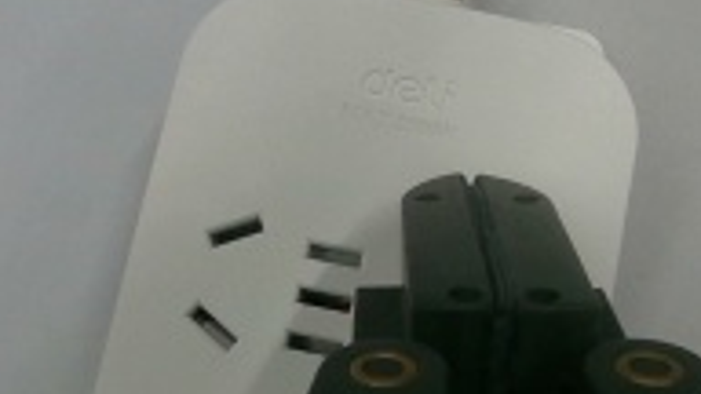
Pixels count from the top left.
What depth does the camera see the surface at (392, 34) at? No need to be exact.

Depth: 0.12 meters.

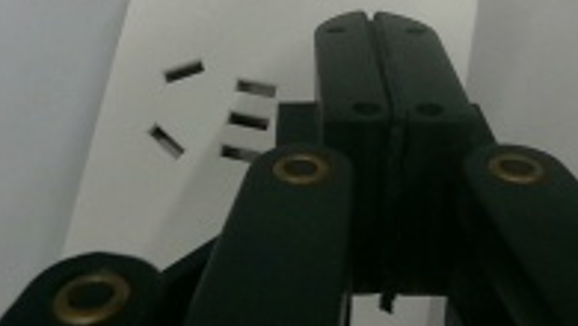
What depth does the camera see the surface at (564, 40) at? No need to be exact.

Depth: 0.15 meters.

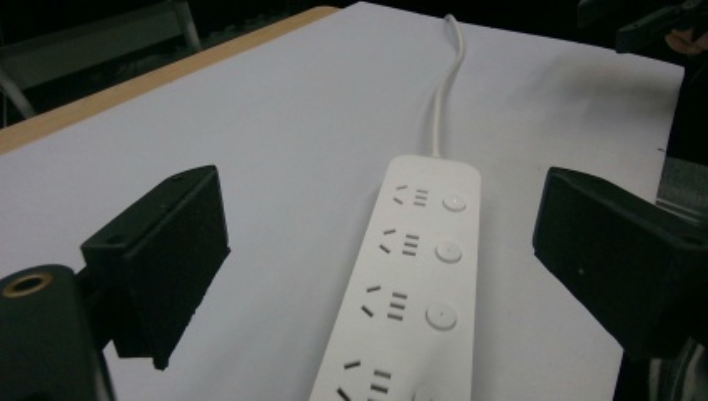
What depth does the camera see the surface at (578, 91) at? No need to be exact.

Depth: 0.42 meters.

